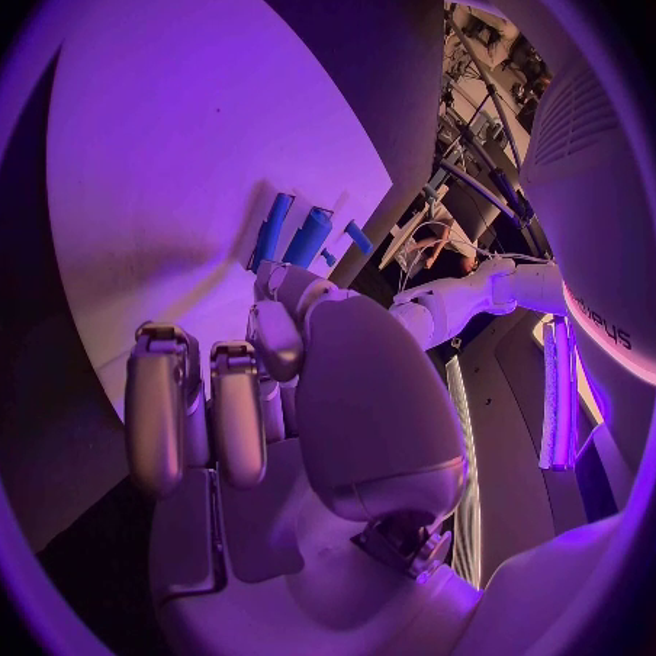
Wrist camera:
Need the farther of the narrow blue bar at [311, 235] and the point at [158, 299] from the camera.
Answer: narrow blue bar at [311, 235]
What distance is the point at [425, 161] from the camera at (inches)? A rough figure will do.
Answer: 15
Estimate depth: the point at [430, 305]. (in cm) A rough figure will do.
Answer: 37
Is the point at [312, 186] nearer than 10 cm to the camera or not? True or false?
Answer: False.
